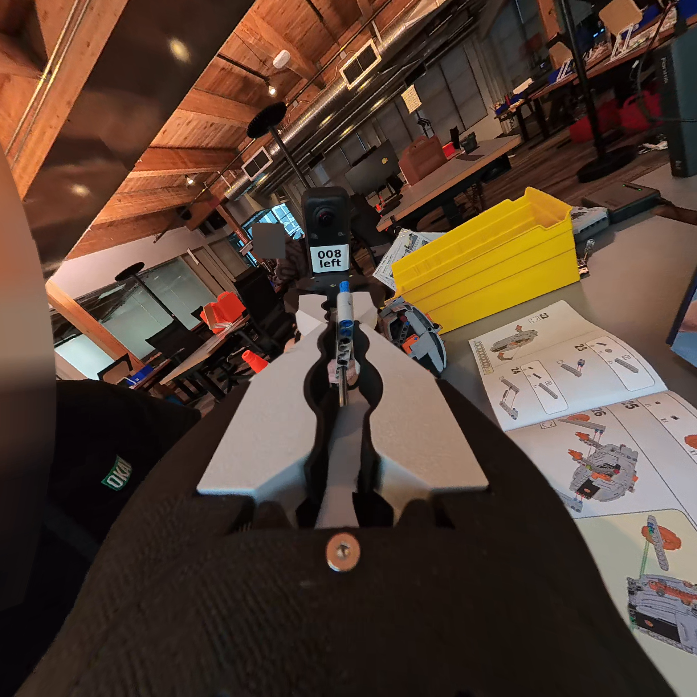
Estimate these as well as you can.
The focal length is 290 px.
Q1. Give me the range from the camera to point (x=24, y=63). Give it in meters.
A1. 2.329 m.

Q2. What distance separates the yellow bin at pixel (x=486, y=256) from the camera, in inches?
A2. 15.7 in.

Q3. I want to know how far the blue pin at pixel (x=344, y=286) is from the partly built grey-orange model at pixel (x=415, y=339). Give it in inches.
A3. 9.4 in.

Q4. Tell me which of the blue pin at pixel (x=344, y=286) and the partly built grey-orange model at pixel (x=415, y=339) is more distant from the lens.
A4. The partly built grey-orange model.

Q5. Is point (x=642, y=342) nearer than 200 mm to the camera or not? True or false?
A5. False.

